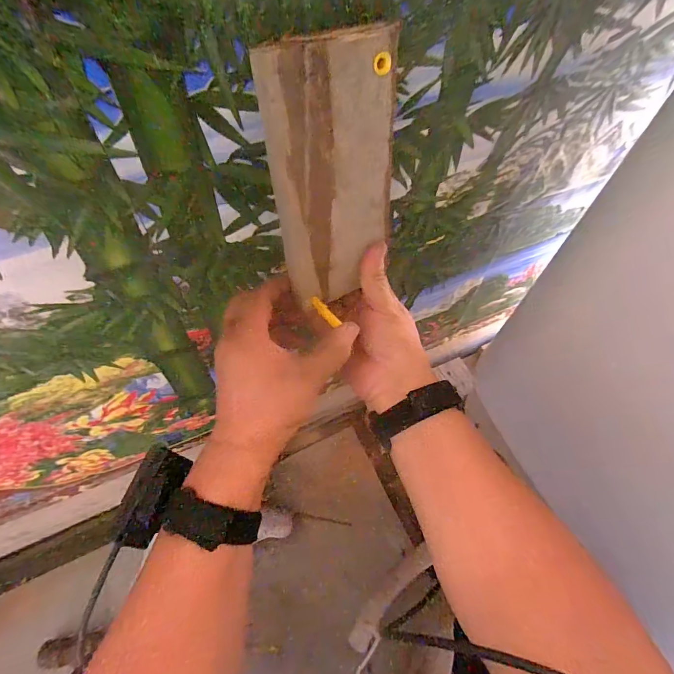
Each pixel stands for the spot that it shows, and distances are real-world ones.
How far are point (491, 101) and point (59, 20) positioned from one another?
29.7 centimetres

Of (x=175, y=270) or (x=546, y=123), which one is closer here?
(x=175, y=270)

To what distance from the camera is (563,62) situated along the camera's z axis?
1.070 feet

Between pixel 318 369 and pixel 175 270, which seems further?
pixel 175 270

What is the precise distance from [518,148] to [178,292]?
1.160ft

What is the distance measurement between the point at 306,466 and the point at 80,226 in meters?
0.603

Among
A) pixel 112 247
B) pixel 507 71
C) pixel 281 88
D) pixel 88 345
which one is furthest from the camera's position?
pixel 88 345

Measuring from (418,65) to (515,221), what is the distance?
0.282 metres

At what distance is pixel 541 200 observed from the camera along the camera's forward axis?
0.479 m

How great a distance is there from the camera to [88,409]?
0.416m

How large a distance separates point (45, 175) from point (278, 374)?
0.596ft

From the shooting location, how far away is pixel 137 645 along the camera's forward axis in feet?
0.749

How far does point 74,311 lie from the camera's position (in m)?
0.309

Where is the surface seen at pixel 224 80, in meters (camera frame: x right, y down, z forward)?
(-0.066, -0.149, 0.226)

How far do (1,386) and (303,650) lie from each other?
604 mm

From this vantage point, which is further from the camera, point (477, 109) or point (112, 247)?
point (477, 109)

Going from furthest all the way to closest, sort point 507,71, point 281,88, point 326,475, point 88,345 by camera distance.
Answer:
1. point 326,475
2. point 88,345
3. point 507,71
4. point 281,88

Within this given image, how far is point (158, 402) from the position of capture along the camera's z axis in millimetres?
457

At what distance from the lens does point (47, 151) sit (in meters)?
0.214

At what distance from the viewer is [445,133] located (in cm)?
33.1

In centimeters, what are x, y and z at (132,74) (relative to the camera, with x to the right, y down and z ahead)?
(-10.9, -13.9, 20.6)

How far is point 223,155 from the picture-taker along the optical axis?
0.857 feet

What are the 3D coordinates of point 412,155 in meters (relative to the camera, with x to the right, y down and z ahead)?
(0.065, -0.156, 0.334)
